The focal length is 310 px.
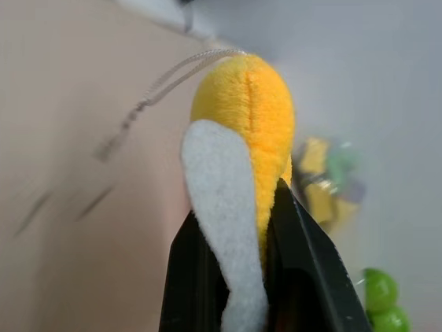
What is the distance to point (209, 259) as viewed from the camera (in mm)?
62

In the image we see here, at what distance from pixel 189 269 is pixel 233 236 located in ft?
0.04

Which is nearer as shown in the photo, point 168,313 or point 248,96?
point 168,313

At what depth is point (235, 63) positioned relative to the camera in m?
0.08

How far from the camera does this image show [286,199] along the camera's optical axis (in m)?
0.08

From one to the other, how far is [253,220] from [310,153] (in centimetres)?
42.6

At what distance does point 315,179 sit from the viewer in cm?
46.9

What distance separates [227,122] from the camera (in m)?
0.08

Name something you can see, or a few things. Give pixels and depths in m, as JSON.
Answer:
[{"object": "toy", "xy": [251, 127], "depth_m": 0.074}]

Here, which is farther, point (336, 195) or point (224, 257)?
point (336, 195)

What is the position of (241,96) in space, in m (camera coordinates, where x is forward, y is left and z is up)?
(0.077, -0.005, 0.017)

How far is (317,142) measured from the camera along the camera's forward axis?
485 mm

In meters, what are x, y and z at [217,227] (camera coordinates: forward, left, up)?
(0.060, 0.001, -0.012)

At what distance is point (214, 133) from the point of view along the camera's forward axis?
0.07 meters

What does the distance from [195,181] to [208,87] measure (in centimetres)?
3.6

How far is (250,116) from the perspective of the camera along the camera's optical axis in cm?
7.5
